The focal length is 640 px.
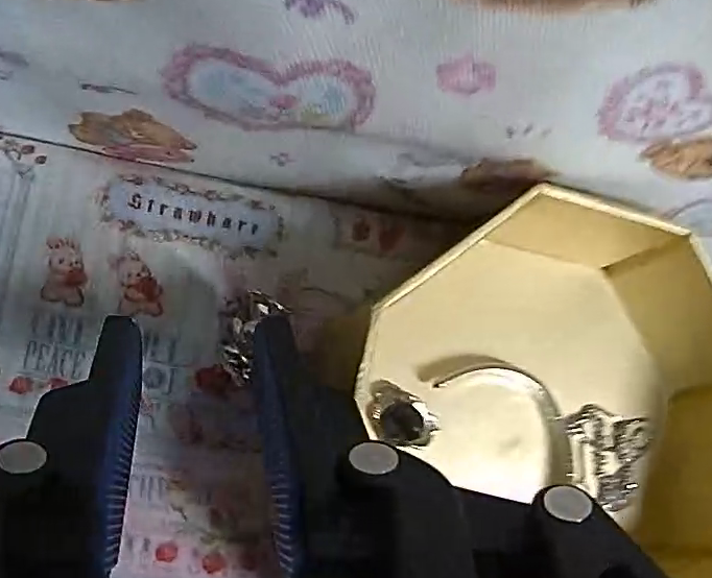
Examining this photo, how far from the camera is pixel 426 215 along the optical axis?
0.540ft

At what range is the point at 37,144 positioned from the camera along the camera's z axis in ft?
0.440

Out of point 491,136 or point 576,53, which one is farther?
point 491,136

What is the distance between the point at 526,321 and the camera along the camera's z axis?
0.172 m

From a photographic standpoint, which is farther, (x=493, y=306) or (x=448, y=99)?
(x=493, y=306)

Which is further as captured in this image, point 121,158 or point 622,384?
point 622,384

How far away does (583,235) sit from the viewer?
0.159m

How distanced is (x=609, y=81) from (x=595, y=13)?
2.0cm

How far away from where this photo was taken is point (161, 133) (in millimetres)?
125

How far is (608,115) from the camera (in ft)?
0.360

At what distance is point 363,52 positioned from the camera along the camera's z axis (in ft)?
0.307

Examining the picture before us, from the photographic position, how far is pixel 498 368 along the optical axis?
0.165 meters

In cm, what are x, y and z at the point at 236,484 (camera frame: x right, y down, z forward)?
(-2.5, 4.6, 14.2)

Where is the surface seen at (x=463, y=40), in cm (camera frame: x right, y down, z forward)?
(1.7, -3.6, 8.9)

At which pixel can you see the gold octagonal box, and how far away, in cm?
(678, 303), 16.5 cm

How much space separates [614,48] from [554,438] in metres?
0.111

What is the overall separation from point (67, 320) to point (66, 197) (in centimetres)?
2.9

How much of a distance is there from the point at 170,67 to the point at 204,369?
0.071m
